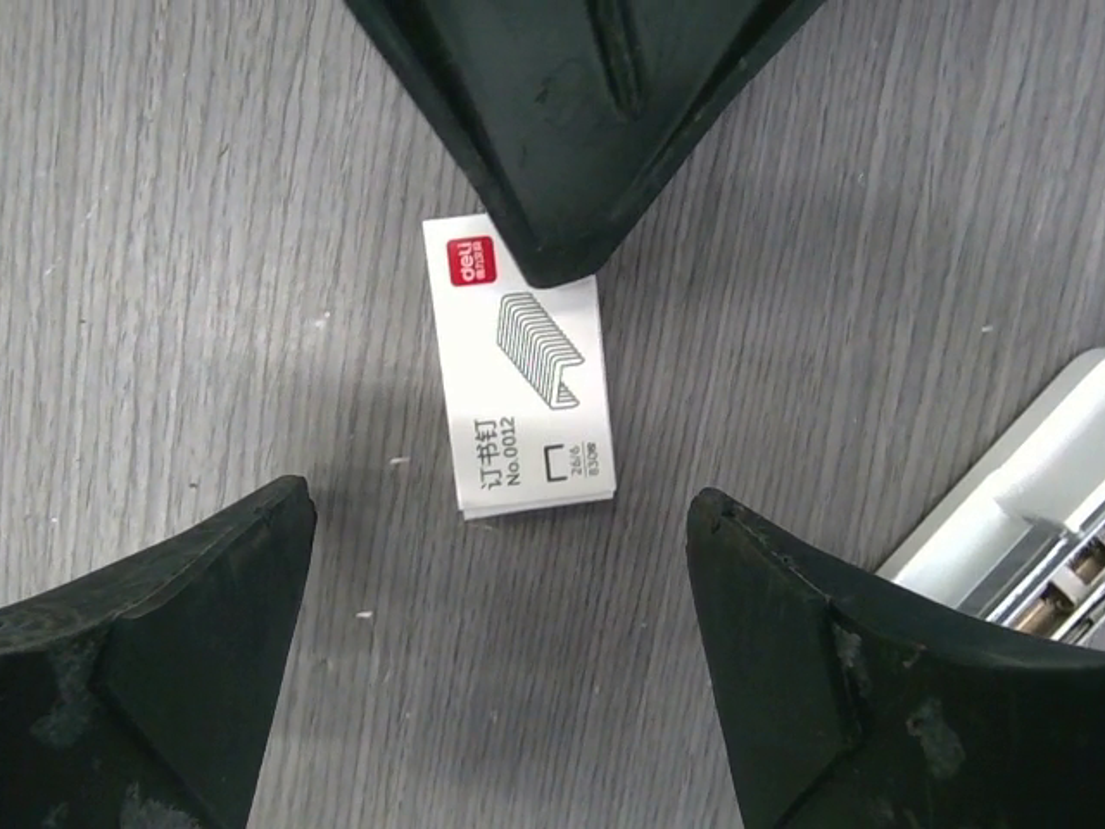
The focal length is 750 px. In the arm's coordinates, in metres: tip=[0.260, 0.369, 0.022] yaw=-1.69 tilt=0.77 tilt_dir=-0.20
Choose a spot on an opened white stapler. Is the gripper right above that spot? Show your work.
Opened white stapler: pixel (1060, 520)
Spot straight below the gripper: (494, 501)
Error right in the picture ≈ 0.105 m
Error up in the picture ≈ -0.001 m
Picture right, in the arm's axes = (cos(yaw), sin(yaw)) = (cos(-1.69), sin(-1.69)) = (-0.119, -0.993)
Picture up, in the arm's axes = (-sin(yaw), cos(yaw)) = (0.993, -0.119)
Move = error right × picture right + error up × picture up = 0.105 × (-0.119, -0.993) + (-0.001) × (0.993, -0.119) = (-0.013, -0.104) m
Goal = tip + move = (0.260, 0.369) + (-0.013, -0.104) = (0.247, 0.265) m
Distance to move = √((-0.013)² + (-0.104)²) = 0.105 m
Lined up (within 0.02 m)? 0.105 ≥ 0.02, so no
